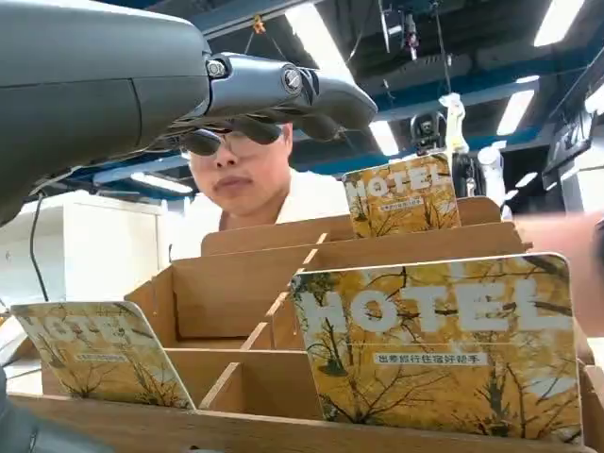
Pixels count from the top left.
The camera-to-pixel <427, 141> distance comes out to 1.9m.
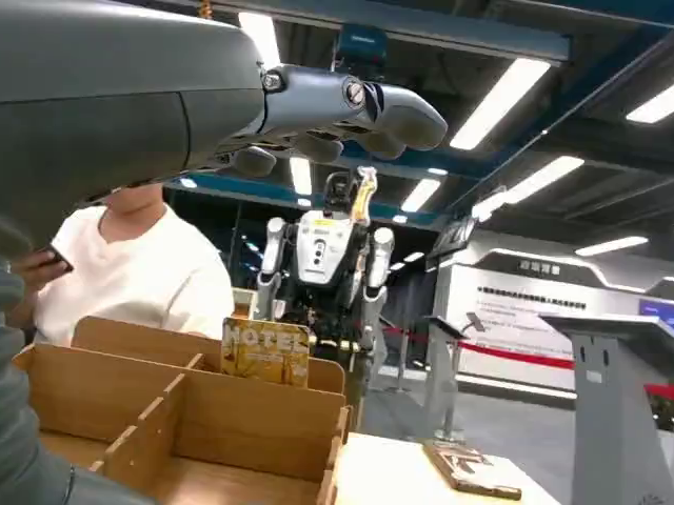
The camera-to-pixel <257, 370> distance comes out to 0.3m.
